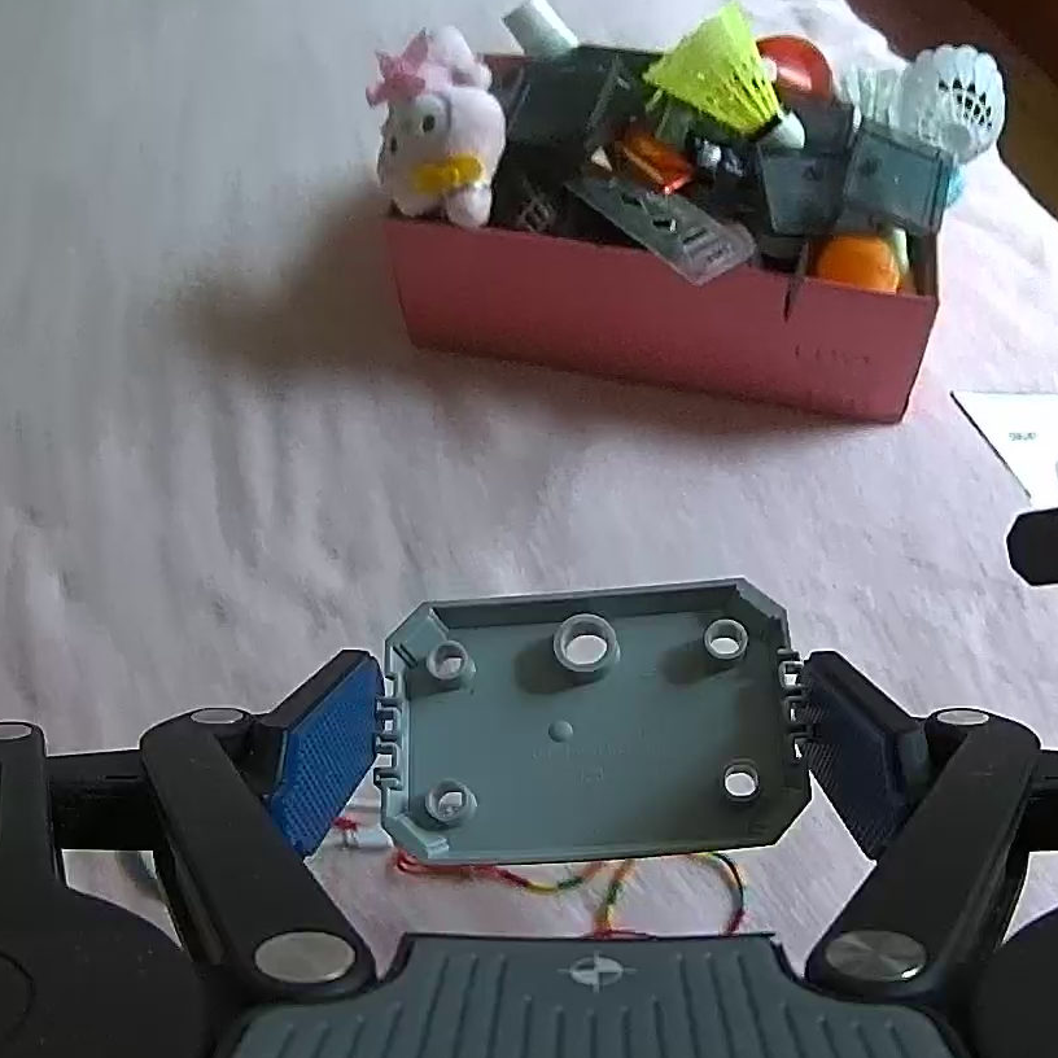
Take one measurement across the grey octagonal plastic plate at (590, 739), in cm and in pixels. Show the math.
Actual size ≈ 4.2 cm
Opposite edges: (576, 591), (598, 863)
Size in pixels = √((598 − 576)² + (863 − 591)²) = 273 px
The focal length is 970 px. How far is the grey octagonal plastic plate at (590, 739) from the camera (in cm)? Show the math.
Depth = focal length × actual size / size in pixels = 970 × 4.2 / 273 = 14.9 cm
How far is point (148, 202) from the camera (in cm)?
63.8
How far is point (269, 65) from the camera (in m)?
0.737
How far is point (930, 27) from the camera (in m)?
1.570
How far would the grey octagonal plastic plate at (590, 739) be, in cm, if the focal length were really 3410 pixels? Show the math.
Depth = focal length × actual size / size in pixels = 3410 × 4.2 / 273 = 52.5 cm
